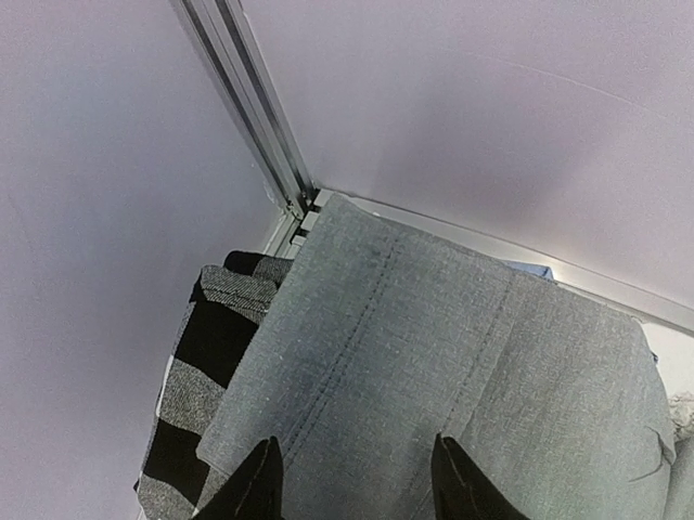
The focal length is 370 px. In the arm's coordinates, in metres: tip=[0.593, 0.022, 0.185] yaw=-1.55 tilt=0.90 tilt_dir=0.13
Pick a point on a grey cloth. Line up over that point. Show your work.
Grey cloth: pixel (398, 336)
Going straight down, the gripper lands at: (366, 453)
Error right in the image ≈ 0.012 m
Error up in the image ≈ 0.040 m
Image right, in the arm's axes = (cos(yaw), sin(yaw)) = (cos(-1.55), sin(-1.55)) = (0.021, -1.000)
Image up, in the arm's axes = (-sin(yaw), cos(yaw)) = (1.000, 0.021)
Move = error right · image right + error up · image up = 0.012 · (0.021, -1.000) + 0.040 · (1.000, 0.021) = (0.040, -0.011) m
New position = tip + move = (0.593, 0.022) + (0.040, -0.011) = (0.633, 0.011) m
Distance to move = √(0.040² + (-0.011)²) = 0.041 m
Lined up before the move (within 0.02 m)? 0.041 ≥ 0.02, so no
